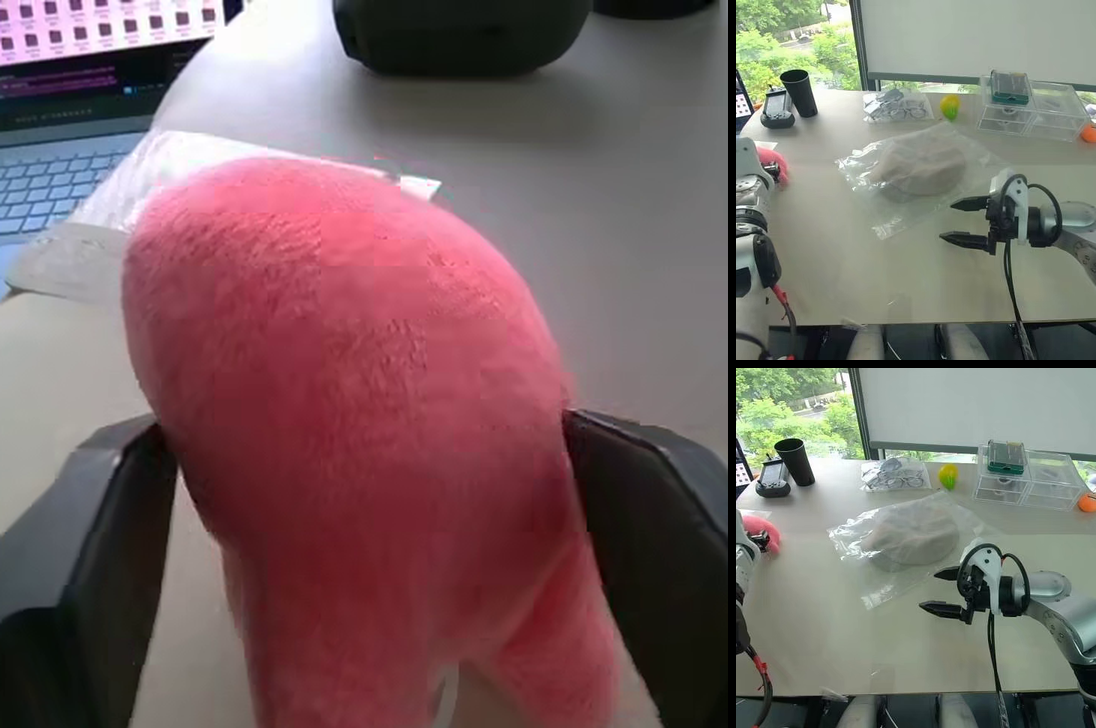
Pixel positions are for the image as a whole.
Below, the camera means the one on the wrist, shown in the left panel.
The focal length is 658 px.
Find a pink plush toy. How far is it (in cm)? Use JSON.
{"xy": [355, 417], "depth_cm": 8.1}
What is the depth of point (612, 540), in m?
0.087
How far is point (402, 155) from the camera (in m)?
0.214
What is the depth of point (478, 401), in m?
0.087
